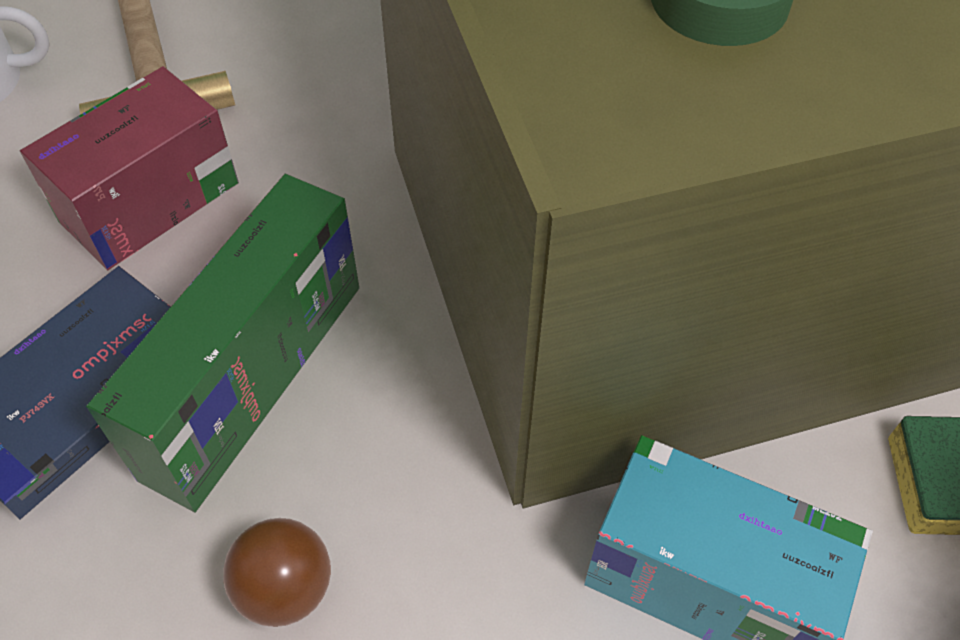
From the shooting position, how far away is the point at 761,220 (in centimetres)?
40.0

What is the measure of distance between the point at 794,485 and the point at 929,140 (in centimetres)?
26.4

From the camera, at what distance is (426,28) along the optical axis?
490mm

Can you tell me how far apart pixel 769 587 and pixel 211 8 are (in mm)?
644

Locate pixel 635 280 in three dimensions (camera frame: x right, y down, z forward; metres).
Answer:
(0.065, -0.016, 0.410)

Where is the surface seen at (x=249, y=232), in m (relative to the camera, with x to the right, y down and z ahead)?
(-0.135, -0.051, 0.575)

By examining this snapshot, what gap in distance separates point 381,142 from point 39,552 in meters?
0.369

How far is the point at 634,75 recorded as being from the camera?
0.401 meters

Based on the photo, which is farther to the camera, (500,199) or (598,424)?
(598,424)

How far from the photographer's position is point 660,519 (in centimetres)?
49.4

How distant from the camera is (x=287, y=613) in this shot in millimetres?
508

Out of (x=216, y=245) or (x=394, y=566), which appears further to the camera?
(x=216, y=245)

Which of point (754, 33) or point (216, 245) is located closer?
point (754, 33)

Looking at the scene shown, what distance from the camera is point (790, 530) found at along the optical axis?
49.2 cm

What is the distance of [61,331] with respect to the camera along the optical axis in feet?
2.031

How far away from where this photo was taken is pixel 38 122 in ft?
2.476

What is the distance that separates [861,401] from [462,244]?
0.866 ft

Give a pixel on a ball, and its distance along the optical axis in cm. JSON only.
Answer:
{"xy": [277, 572], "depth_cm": 50.2}
